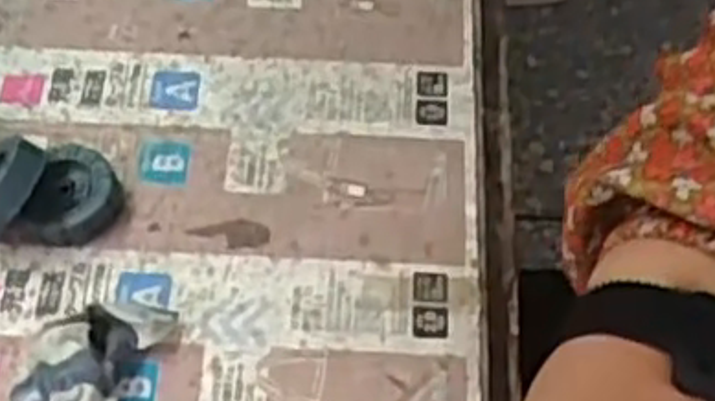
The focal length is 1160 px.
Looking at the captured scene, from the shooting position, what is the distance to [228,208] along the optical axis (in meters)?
0.446

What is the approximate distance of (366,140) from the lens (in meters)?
0.464

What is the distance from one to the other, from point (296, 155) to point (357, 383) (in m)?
0.099

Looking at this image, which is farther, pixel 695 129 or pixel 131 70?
pixel 131 70

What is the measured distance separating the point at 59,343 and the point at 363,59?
0.567 ft

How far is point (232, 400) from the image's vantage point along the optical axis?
40.7cm

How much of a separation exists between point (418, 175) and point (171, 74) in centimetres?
11.1

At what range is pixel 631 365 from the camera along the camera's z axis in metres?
0.297

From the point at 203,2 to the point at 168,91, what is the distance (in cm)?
4.6

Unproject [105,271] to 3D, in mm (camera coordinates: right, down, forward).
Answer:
(-94, 26, 433)

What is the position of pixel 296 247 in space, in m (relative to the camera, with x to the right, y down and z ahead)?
(-0.023, 0.018, 0.440)

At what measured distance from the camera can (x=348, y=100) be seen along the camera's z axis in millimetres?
473

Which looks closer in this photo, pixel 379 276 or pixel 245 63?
pixel 379 276

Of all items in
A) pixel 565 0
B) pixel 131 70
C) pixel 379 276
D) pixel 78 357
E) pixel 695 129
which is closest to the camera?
pixel 695 129

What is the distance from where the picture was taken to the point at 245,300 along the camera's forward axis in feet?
1.401

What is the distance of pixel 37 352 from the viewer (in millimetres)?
401

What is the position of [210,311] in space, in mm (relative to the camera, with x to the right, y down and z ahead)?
(-54, 41, 424)

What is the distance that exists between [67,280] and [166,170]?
59 mm

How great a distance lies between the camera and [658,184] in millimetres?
327

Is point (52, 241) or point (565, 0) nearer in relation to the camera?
point (52, 241)

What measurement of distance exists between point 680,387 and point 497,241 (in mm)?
170

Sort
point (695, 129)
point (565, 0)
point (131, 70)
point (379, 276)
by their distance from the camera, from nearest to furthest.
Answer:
point (695, 129), point (379, 276), point (131, 70), point (565, 0)

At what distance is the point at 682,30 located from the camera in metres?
1.308
